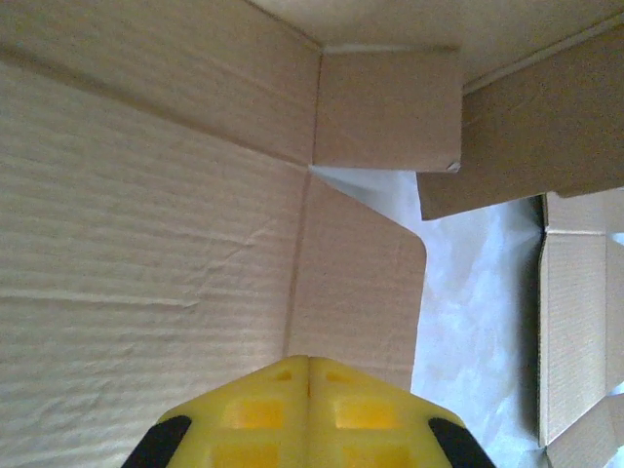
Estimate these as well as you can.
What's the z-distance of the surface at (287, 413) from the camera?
about 6.6 cm
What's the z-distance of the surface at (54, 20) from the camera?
about 9.2 cm
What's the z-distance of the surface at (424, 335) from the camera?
about 18.3 cm
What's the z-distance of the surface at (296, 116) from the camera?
about 13.8 cm
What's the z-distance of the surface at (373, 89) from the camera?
about 13.7 cm
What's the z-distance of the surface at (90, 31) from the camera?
about 9.7 cm
